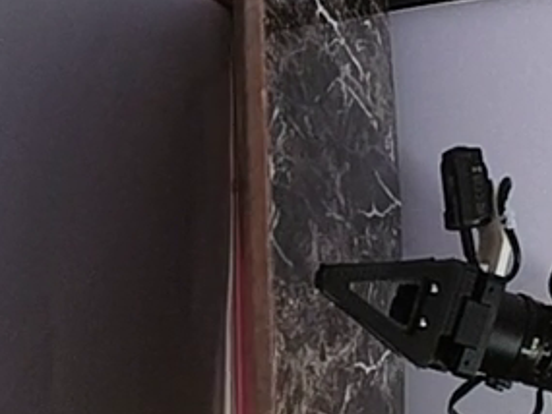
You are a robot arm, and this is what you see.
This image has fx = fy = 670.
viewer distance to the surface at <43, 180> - 26.1 centimeters
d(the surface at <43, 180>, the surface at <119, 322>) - 7.7 centimeters
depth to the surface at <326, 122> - 59.2 centimeters
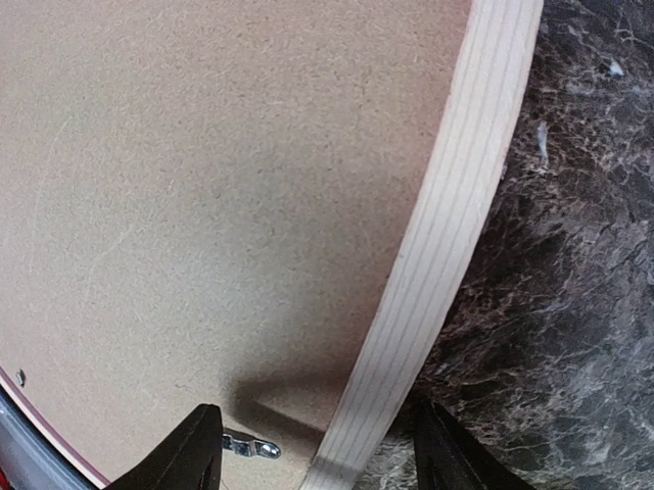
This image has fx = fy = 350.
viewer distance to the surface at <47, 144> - 11.1 centimeters
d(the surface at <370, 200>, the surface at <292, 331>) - 4.1 centimeters
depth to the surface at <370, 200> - 7.9 centimeters
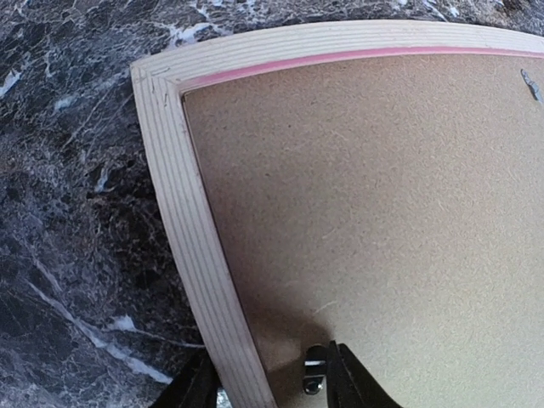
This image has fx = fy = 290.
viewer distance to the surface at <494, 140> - 11.6 centimeters
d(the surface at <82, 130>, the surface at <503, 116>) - 20.7 centimeters
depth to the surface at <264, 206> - 9.9 centimeters
